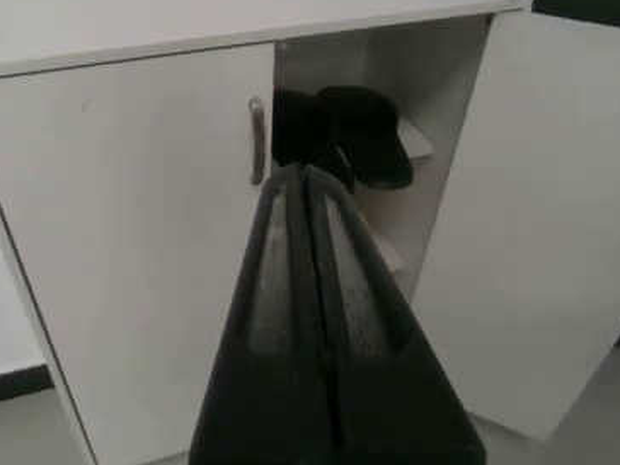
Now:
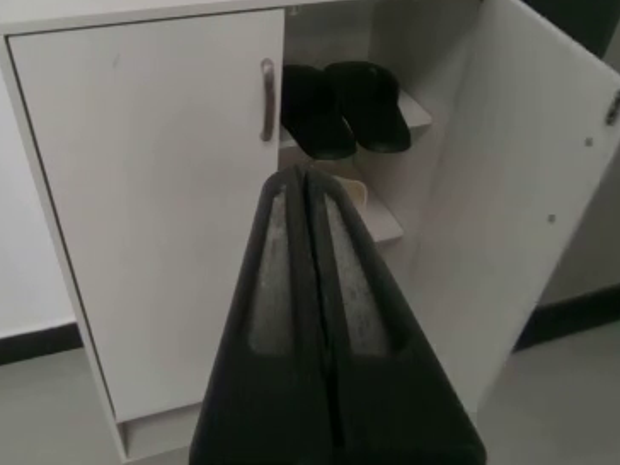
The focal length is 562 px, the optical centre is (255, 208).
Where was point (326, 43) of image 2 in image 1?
[319, 64]
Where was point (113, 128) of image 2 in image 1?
[84, 178]
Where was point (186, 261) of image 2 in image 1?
[172, 311]
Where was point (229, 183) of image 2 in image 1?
[216, 228]
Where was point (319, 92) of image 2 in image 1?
[311, 117]
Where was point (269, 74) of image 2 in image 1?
[259, 112]
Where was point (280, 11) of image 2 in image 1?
[269, 44]
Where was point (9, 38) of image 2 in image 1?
out of view
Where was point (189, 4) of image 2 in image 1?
[167, 40]
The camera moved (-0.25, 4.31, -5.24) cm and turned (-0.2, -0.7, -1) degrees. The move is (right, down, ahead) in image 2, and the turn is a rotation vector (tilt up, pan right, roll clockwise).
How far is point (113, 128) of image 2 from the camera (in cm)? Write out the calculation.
Match in image 1: (84, 178)
Lens distortion: small
Corrected for the turn = (84, 178) rotated by (0.2, 0.7, 1) degrees = (92, 173)
Shift in y = 173 - 128 = 45 px
Pixels from centre = 173 - 208 = -35 px
Depth = (focal length · move down - pixels from centre · move ahead) / shift = (562 · 4.31 - (-35) · (-5.24)) / 45 = (2422.22 - 183.4) / 45 = 2238.82 / 45 = 49.8 cm
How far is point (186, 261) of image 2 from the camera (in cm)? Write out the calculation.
Match in image 1: (172, 311)
Lens distortion: small
Corrected for the turn = (172, 311) rotated by (0.2, 0.7, 1) degrees = (177, 307)
Shift in y = 307 - 261 = 46 px
Pixels from centre = 307 - 208 = 99 px
Depth = (focal length · move down - pixels from centre · move ahead) / shift = (562 · 4.31 - 99 · (-5.24)) / 46 = (2422.22 - (-518.76)) / 46 = 2940.98 / 46 = 63.9 cm
